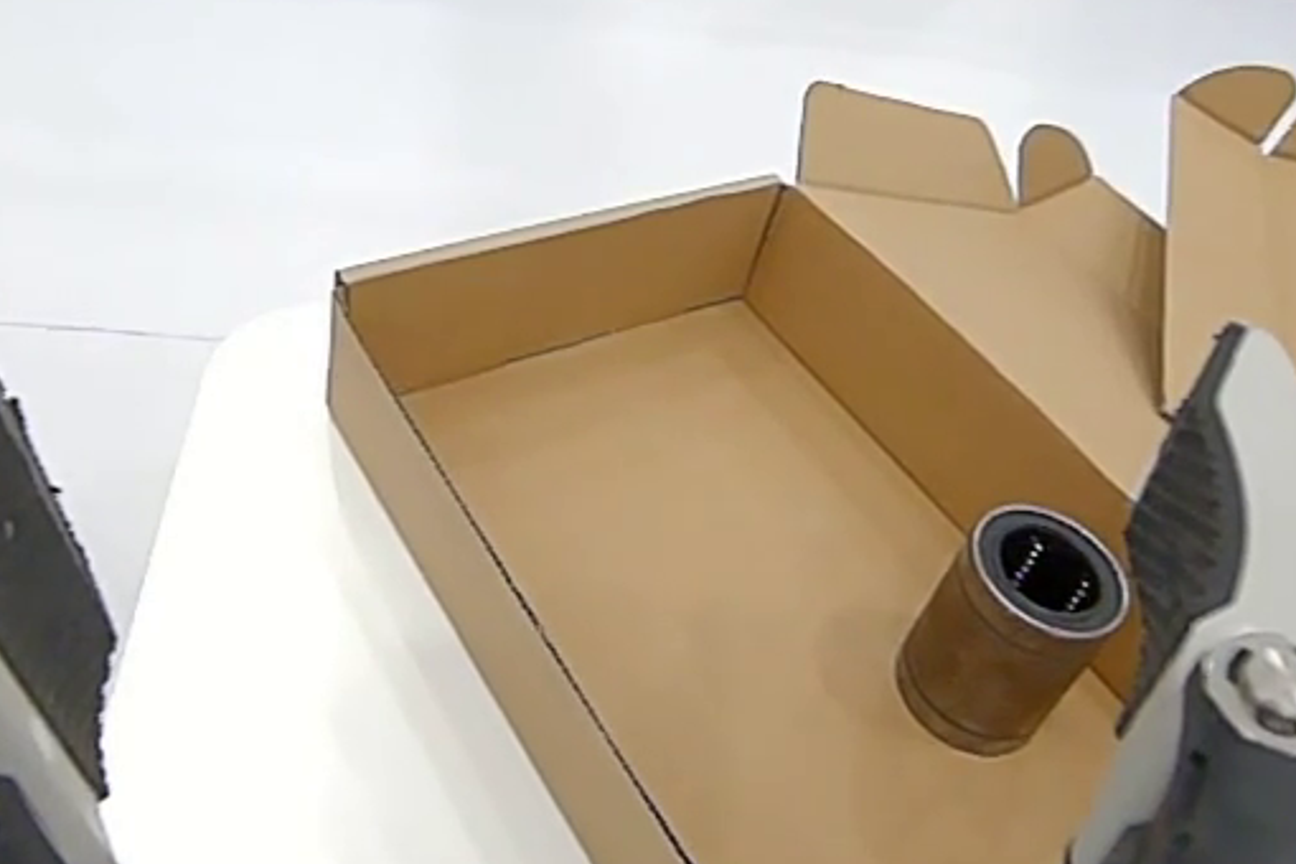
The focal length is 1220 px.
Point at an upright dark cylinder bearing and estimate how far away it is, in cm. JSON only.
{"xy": [1012, 636], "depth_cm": 36.5}
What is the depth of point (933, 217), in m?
0.55
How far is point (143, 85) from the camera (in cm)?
171.9
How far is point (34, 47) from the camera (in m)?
1.74
